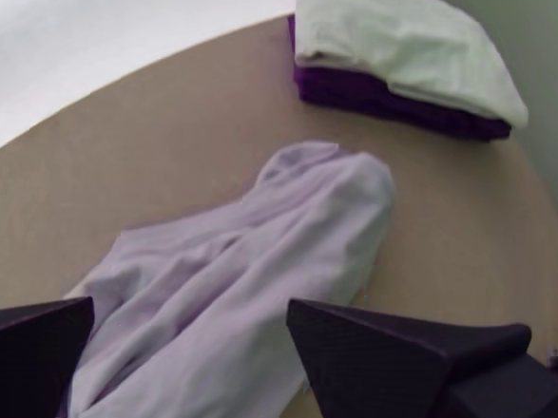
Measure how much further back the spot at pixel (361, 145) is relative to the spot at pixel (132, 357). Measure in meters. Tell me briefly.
Around 0.179 m, I think.
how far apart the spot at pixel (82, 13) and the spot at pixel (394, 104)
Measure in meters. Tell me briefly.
0.365 m or so.
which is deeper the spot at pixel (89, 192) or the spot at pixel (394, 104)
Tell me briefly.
the spot at pixel (394, 104)
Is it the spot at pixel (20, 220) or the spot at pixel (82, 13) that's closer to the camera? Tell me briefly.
the spot at pixel (20, 220)
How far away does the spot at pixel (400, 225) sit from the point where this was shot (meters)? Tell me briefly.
Roughly 0.329 m.
